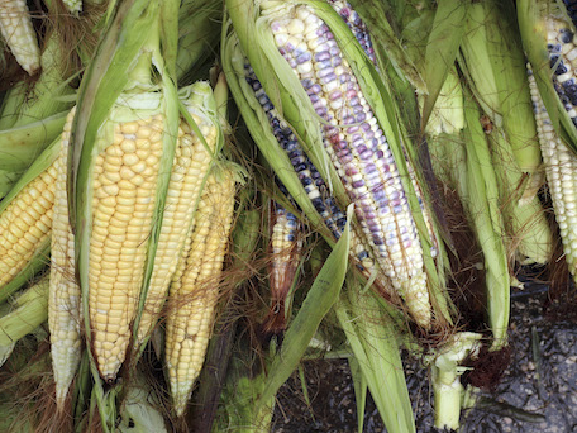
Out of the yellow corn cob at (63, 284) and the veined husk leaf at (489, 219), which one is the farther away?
veined husk leaf
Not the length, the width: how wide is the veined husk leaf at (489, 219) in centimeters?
3.9
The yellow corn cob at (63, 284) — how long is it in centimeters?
15.0
